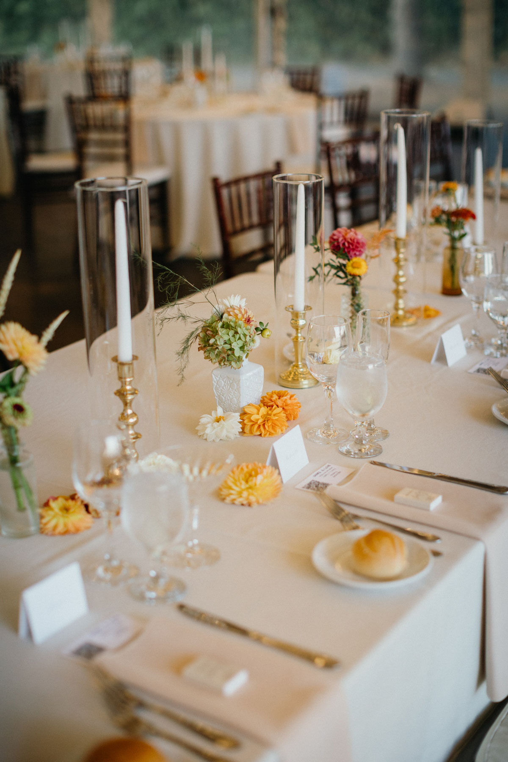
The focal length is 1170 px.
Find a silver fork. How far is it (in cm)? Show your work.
Location: (132, 702)
Edge pixels: (95, 674), (238, 745)
Span in the image = sqrt((238 - 95)**2 + (745 - 674)**2) = 160 px
Physical span ~ 17.0 cm
Distance from the camera = focal length * physical span / span in the image = 1170 * 17.0 / 160 = 124.3 cm
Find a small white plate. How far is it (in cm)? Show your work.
Location: (344, 573)
Edge pixels: (312, 558), (429, 568)
Span in the image = sqrt((429 - 312)**2 + (568 - 558)**2) = 117 px
Physical span ~ 14.4 cm
Distance from the camera = focal length * physical span / span in the image = 1170 * 14.4 / 117 = 144.0 cm
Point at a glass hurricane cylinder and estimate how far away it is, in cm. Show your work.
Location: (105, 299)
Edge pixels: (107, 178), (139, 454)
Span in the image = sqrt((139 - 107)**2 + (454 - 178)**2) = 278 px
Physical span ~ 38.8 cm
Distance from the camera = focal length * physical span / span in the image = 1170 * 38.8 / 278 = 163.3 cm
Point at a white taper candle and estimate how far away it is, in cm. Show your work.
Location: (122, 285)
Edge pixels: (120, 200), (125, 361)
Span in the image = sqrt((125 - 120)**2 + (361 - 200)**2) = 161 px
Physical span ~ 22.0 cm
Distance from the camera = focal length * physical span / span in the image = 1170 * 22.0 / 161 = 159.9 cm
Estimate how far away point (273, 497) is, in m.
1.62
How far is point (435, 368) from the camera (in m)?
2.10
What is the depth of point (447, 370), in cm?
208.9
